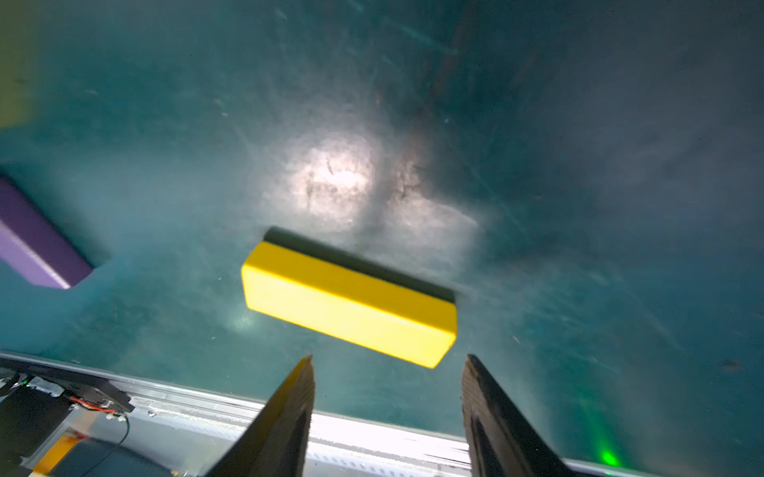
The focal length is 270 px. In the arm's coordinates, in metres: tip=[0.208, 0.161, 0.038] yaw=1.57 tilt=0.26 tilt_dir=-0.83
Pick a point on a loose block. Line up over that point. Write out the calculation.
Loose block: pixel (347, 305)
Where the gripper would land: (391, 331)
Gap right in the image ≈ -0.019 m
Gap up in the image ≈ 0.011 m
Image right, in the arm's axes = (cos(yaw), sin(yaw)) = (cos(1.57), sin(1.57)) = (0.001, 1.000)
Image up, in the arm's axes = (-sin(yaw), cos(yaw)) = (-1.000, 0.001)
Move = gap right · image right + gap up · image up = -0.019 · (0.001, 1.000) + 0.011 · (-1.000, 0.001) = (-0.011, -0.019) m
Target = tip + move = (0.208, 0.161) + (-0.011, -0.019) = (0.197, 0.142) m
Distance to move = √((-0.011)² + (-0.019)²) = 0.022 m
Lined up to begin with (within 0.02 m)? 0.022 ≥ 0.02, so no
